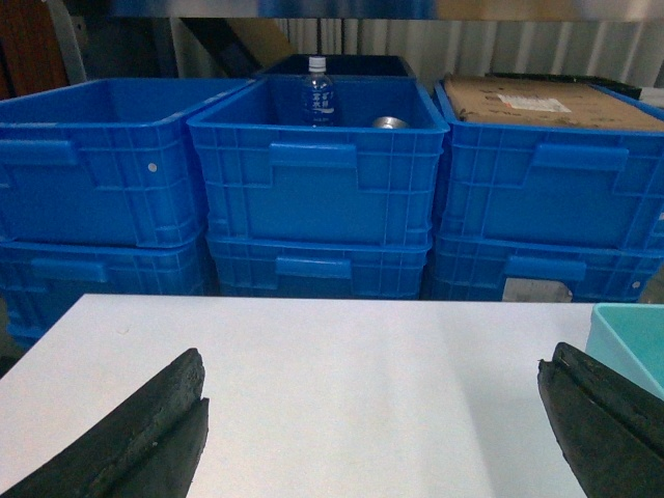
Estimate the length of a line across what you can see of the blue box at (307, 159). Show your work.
Physical size ≈ 29.7 cm
Opposite edges: (200, 157), (437, 163)
Size in the image = √((437 − 200)² + (163 − 157)²) = 237 px
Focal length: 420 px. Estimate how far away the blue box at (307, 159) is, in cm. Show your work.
Depth = focal length × physical size ÷ size in the image = 420 × 29.7 ÷ 237 = 52.6 cm
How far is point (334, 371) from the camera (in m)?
0.451
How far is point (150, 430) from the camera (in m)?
0.081
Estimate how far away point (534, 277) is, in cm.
61.5
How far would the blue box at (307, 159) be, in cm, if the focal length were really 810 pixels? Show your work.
Depth = focal length × physical size ÷ size in the image = 810 × 29.7 ÷ 237 = 101.5 cm
